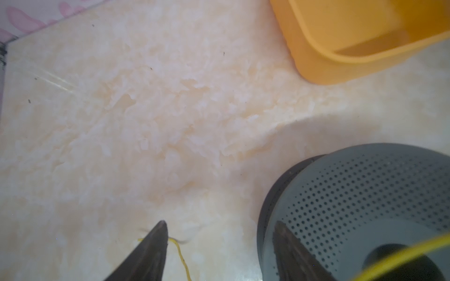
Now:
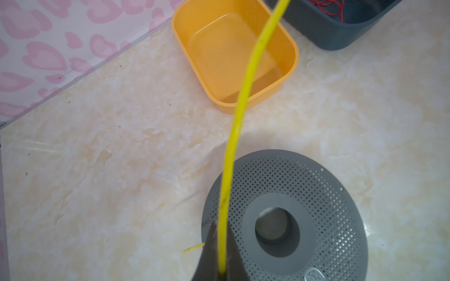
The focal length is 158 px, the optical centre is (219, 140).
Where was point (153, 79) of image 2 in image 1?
[206, 15]
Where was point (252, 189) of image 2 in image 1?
[367, 204]
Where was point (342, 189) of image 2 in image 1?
out of view
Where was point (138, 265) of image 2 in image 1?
hidden
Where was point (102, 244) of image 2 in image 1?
[104, 212]
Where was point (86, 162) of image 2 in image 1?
[101, 104]
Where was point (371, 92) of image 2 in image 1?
out of view
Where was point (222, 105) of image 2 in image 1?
[329, 56]
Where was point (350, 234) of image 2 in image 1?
out of view
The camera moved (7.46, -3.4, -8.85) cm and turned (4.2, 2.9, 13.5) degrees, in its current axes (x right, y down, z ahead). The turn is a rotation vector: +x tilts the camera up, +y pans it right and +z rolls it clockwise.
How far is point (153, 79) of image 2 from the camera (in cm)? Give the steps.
Match in image 1: (206, 15)
Lens distortion: small, but non-square pixels can throw off triangulation
Depth by eye ≈ 36.9 cm
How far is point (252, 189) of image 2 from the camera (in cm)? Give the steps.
Match in image 1: (367, 204)
Lens distortion: small
Without the rotation = (367, 204) rotated by (-4.2, -2.9, -13.5) degrees = (368, 179)
Parallax in x = 368 − 252 = 116 px
Pixels from centre = 368 − 219 = 149 px
Depth = (focal length × move right − pixels from centre × move ahead) ÷ parallax = (158 × 7.46 − 149 × (-8.85)) ÷ 116 = (1178.68 − (-1318.65)) ÷ 116 = 2497.33 ÷ 116 = 21.5 cm
